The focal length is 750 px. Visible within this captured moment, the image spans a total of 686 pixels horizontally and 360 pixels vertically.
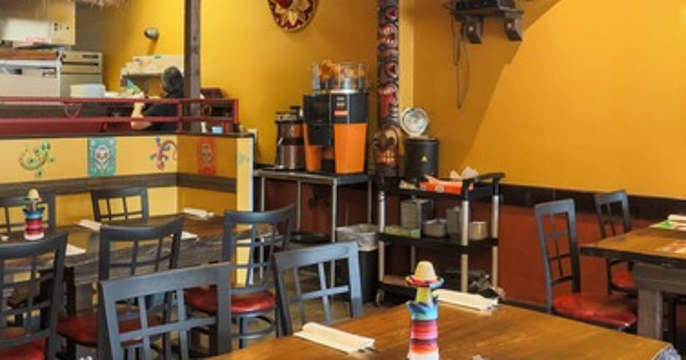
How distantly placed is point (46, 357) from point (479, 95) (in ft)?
13.3

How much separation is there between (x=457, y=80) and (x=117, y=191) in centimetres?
298

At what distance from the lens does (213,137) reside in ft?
18.9

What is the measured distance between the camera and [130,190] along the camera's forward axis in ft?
15.8

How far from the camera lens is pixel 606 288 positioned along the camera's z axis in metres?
5.39

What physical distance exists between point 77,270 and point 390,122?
332 cm

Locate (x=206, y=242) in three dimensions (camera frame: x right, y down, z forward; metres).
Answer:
(-0.78, 0.35, 4.24)

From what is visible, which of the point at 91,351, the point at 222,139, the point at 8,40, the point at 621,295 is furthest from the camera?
the point at 8,40

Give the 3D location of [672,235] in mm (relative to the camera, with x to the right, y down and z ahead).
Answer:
(1890, 309, 4550)

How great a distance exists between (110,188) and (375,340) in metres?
3.25

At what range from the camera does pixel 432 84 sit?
21.1ft

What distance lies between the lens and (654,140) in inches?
212

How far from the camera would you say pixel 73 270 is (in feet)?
12.2

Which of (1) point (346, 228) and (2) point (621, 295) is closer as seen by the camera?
(2) point (621, 295)

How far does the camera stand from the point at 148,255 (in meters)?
3.80

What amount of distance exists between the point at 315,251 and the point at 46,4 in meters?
7.11

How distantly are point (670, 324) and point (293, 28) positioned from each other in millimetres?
4435

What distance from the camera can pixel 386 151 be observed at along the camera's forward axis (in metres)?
6.33

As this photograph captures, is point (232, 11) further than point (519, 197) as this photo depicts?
Yes

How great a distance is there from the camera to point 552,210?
174 inches

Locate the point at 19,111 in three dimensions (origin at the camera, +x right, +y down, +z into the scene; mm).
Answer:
(-2470, -518, 5497)

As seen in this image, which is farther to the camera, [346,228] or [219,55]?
[219,55]

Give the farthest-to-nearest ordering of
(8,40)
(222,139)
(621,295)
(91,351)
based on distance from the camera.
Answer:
(8,40) > (222,139) > (621,295) > (91,351)
